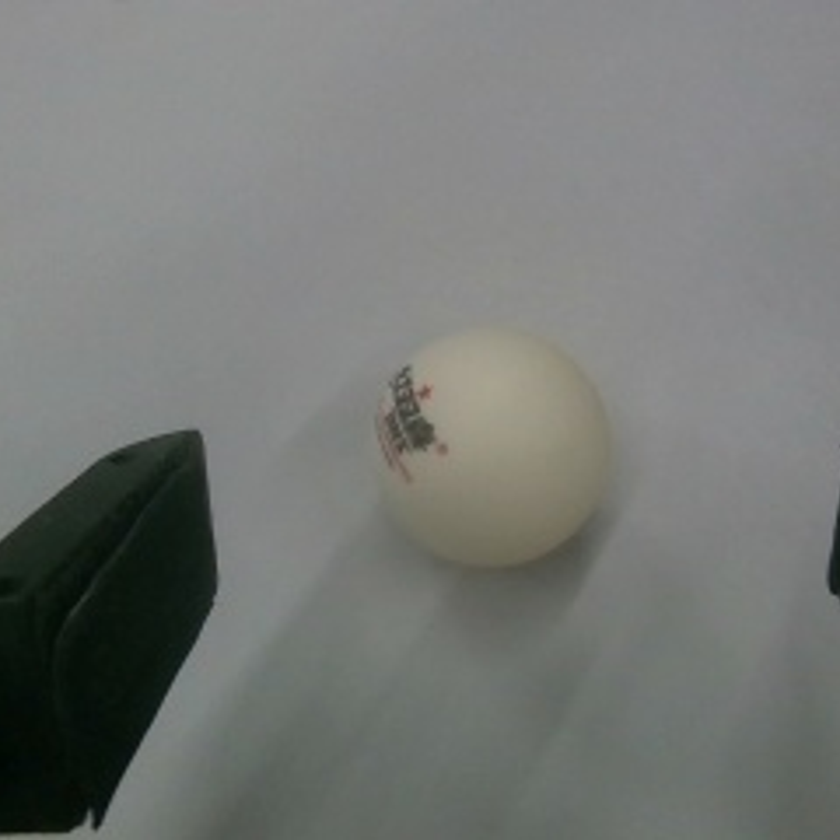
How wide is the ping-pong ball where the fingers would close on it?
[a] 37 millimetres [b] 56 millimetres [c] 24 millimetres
[a]
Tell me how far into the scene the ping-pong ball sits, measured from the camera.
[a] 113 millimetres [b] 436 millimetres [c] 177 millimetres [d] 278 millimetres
[a]
